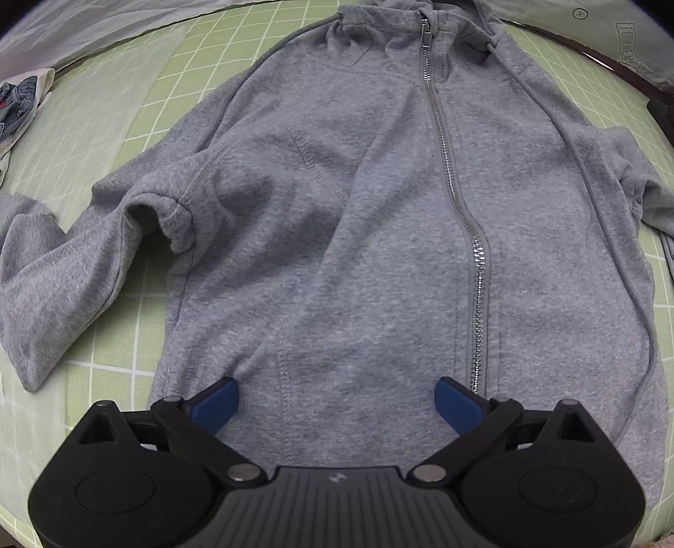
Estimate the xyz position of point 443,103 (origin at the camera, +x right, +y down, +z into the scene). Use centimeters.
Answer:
(8.1, -15.3, 19.0)

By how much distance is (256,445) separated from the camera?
139 millimetres

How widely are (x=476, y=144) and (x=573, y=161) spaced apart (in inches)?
3.64

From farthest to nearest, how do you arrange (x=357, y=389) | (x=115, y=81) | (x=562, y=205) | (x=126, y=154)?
(x=115, y=81) → (x=126, y=154) → (x=562, y=205) → (x=357, y=389)

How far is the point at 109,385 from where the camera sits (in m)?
0.148

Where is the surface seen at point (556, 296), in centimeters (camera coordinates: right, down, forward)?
(12.7, -0.6, 14.9)

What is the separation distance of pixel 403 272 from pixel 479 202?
0.071 metres

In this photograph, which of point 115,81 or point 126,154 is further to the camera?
point 115,81

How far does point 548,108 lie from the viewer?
0.182 meters

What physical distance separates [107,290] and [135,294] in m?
0.021

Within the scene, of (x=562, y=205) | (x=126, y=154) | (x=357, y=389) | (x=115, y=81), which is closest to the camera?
(x=357, y=389)

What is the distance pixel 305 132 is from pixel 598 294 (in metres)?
0.214

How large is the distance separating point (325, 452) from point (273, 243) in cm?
10.8

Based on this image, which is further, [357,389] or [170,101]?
[170,101]

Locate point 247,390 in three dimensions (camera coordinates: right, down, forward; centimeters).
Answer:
(-4.3, 4.0, 14.3)

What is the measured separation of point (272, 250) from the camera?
160 millimetres

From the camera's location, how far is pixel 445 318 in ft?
0.490

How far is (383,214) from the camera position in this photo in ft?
0.542

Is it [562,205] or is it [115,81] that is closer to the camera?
[562,205]

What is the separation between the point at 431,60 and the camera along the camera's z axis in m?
0.198

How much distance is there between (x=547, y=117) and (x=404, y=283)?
0.207m

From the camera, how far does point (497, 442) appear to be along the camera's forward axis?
0.070 meters

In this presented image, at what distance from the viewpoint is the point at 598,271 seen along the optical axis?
0.156 meters
